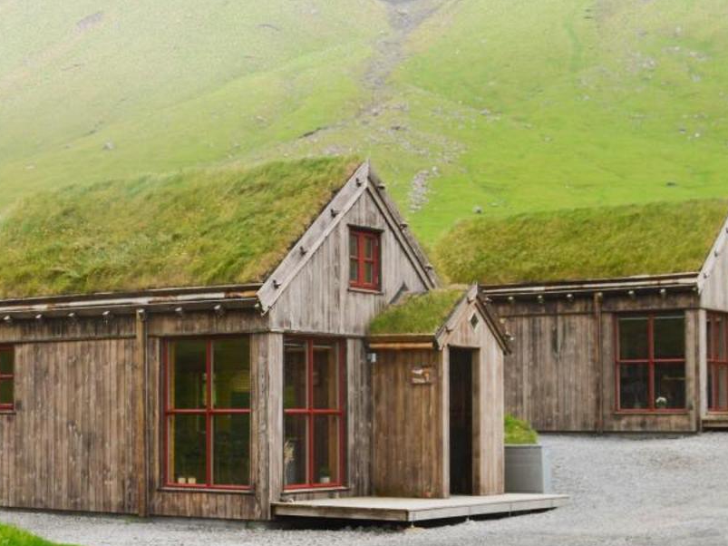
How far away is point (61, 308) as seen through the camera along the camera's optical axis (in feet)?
83.0

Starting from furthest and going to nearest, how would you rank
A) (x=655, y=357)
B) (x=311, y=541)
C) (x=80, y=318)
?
(x=655, y=357), (x=80, y=318), (x=311, y=541)

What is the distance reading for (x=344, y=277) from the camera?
25444 mm

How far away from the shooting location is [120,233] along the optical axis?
87.5ft

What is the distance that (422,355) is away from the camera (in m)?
25.2

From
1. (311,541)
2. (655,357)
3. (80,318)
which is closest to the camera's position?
(311,541)

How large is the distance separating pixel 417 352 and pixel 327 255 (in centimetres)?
235

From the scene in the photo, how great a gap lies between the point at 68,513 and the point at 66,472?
2.44ft

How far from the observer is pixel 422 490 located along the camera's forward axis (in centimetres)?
2494

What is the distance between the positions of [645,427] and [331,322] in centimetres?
1610

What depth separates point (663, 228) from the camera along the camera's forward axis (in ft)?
132

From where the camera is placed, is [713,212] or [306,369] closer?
[306,369]

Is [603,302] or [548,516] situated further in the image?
[603,302]

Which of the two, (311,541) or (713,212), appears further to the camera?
(713,212)

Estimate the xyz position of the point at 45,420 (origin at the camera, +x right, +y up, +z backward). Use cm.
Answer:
(-590, -274, -2561)

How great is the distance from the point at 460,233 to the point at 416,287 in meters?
16.5

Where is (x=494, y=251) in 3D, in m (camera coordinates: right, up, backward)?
(3.75, 0.60, -41.99)

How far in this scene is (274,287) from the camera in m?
23.4

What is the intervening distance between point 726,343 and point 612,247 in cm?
418

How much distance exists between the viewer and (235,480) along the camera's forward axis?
23822 millimetres

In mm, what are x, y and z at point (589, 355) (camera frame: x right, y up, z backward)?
(6065, -2277, -39358)

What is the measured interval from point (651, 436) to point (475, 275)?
6774 mm

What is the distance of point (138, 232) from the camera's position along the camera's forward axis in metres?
26.4
